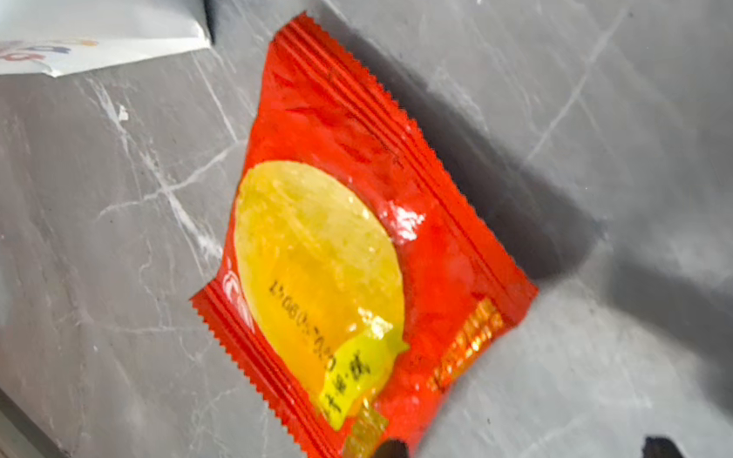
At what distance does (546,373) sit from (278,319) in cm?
7.2

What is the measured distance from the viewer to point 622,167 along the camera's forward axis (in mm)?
99

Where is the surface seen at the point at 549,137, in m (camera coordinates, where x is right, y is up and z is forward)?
(0.035, 0.017, 0.109)

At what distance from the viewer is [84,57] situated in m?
0.20

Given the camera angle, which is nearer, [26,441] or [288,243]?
[288,243]

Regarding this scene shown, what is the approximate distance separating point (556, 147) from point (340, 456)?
0.10m

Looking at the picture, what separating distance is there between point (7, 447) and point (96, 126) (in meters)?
0.33

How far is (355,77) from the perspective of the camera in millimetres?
134

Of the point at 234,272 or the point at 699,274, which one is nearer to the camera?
the point at 699,274

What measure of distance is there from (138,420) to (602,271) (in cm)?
25.4

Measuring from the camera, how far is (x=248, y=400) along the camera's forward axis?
0.749ft

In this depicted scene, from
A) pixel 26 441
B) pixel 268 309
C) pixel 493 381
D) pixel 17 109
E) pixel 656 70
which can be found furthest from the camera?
pixel 26 441

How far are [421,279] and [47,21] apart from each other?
110 mm

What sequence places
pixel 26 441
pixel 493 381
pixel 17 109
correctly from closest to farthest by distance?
pixel 493 381 < pixel 17 109 < pixel 26 441

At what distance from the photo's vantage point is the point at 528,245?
120 mm

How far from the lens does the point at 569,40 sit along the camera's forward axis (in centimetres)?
9.9

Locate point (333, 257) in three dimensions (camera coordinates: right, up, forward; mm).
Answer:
(-6, -5, 145)

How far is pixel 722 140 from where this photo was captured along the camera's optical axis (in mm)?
84

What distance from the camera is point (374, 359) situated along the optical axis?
144 millimetres

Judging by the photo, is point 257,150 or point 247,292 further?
point 247,292

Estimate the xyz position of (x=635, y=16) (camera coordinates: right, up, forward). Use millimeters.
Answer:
(45, 33, 89)

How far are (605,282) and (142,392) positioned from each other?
0.24m

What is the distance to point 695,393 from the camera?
0.333 feet
